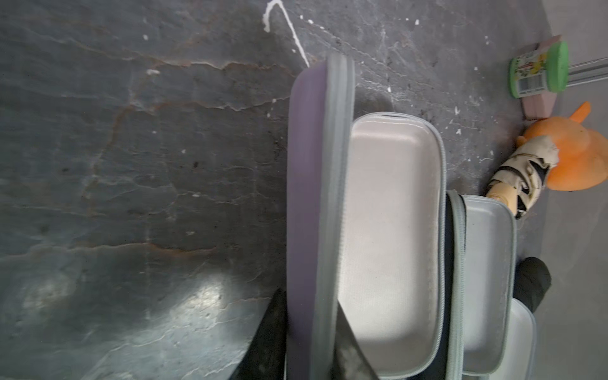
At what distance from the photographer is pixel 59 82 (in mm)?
86

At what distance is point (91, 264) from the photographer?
0.09 metres

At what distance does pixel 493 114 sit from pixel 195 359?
1.442 feet

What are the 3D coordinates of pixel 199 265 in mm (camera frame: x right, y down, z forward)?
(-57, 43, 117)

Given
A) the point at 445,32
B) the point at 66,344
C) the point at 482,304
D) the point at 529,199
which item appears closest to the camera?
the point at 66,344

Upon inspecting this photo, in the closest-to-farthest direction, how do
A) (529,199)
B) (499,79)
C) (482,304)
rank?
1. (482,304)
2. (529,199)
3. (499,79)

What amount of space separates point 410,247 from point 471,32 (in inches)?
11.11

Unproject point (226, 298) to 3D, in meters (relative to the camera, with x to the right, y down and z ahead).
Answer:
(-0.045, 0.065, 0.126)

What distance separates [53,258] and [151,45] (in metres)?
0.10

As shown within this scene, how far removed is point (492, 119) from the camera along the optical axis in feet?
1.04

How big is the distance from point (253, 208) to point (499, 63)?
0.42 metres

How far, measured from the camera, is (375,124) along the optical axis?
15.2 cm

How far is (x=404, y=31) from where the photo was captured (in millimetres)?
198

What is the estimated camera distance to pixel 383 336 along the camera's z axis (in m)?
0.14

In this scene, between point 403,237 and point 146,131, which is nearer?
point 146,131

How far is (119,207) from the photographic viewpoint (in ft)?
0.32

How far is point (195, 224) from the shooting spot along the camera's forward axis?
115mm

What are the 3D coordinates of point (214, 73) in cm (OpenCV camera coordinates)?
(-4.8, -5.5, 11.6)

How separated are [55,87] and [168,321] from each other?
0.365 feet

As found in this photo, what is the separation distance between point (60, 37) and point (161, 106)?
0.04 meters

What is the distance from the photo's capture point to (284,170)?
14.1 centimetres

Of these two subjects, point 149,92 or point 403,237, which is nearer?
point 149,92

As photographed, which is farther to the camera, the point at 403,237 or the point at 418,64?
the point at 418,64
